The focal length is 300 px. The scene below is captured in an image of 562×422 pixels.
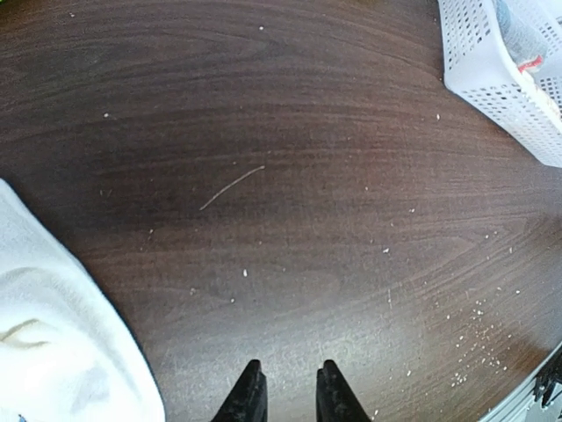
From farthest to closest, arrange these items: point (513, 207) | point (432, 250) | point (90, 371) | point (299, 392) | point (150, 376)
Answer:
point (513, 207)
point (432, 250)
point (299, 392)
point (150, 376)
point (90, 371)

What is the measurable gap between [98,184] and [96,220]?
0.97 inches

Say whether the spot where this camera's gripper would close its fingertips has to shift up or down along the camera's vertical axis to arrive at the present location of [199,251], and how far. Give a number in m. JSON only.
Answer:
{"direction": "up", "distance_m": 0.031}

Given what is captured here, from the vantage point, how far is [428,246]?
0.861ft

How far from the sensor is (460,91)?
274mm

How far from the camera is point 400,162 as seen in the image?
0.835 feet

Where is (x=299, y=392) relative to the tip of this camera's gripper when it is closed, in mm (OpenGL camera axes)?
(7, -88, -121)

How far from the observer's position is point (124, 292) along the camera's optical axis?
176 millimetres

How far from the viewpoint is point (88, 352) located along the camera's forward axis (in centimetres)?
15.2

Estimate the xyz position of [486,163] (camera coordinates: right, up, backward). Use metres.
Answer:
(0.242, 0.069, -0.304)

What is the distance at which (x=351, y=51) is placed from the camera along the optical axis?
0.24m

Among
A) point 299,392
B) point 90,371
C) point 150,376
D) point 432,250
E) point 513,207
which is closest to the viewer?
point 90,371

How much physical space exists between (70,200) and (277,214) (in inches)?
5.91

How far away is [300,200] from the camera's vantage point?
221 millimetres

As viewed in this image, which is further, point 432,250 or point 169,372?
point 432,250

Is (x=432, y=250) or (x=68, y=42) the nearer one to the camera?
(x=68, y=42)

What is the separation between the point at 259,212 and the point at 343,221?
69mm

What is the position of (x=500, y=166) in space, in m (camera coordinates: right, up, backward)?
(0.277, 0.070, -0.316)

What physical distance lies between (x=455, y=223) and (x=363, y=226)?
0.12 metres

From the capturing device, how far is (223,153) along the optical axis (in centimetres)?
20.3

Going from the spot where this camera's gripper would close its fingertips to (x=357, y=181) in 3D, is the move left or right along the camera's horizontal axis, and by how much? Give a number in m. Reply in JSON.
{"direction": "right", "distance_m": 0.056}

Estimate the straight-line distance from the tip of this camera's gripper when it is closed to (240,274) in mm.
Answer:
117

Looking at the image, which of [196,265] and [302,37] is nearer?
[196,265]

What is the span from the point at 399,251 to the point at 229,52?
22.1 cm

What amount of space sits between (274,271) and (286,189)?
0.06 meters

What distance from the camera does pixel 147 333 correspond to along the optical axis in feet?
0.59

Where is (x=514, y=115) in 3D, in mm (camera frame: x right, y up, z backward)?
(263, 122, -261)
